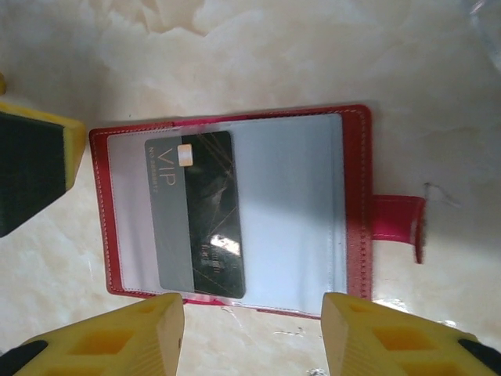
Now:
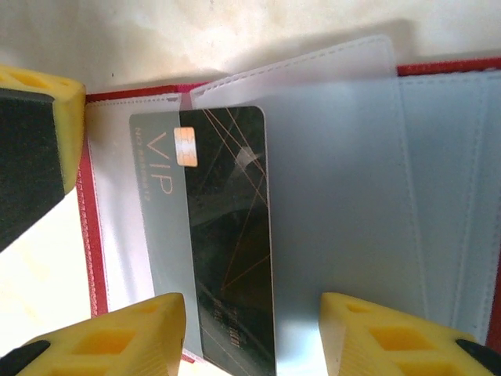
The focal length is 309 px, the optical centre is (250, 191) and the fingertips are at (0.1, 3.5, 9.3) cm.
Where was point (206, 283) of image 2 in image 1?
[197, 237]
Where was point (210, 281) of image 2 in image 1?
[200, 234]
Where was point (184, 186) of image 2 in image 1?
[183, 178]
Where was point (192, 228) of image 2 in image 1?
[189, 203]
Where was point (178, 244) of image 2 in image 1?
[176, 217]
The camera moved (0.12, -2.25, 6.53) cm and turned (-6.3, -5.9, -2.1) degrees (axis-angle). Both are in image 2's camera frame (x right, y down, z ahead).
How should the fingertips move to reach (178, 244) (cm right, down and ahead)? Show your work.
Match in image 1: (176, 217)
Lens distortion: small
Without the rotation = (176, 217) rotated by (6.3, 5.9, 2.1) degrees = (209, 181)
Shift in y = 181 − 244 = -63 px
Pixels from centre = 181 − 191 = -10 px
Depth = (focal length × move down − pixels from centre × move ahead) / shift = (309 × (-2.25) − (-10) × 6.53) / (-63) = (-695.25 − (-65.3)) / (-63) = -629.95 / (-63) = 10.0 cm
Right of the camera = (x − centre x) × depth / focal length = (178 − 250) × 10.0 / 309 = -2.3 cm
Down from the camera = (y − centre y) × depth / focal length = (244 − 191) × 10.0 / 309 = 1.7 cm
From the fingertips = (right, down, depth) − fingertips = (-2.3, 1.7, 10.0) − (0.1, 3.5, 9.3) = (-2.4, -1.8, 0.7) cm
Would the fingertips close on that exact spot? maybe
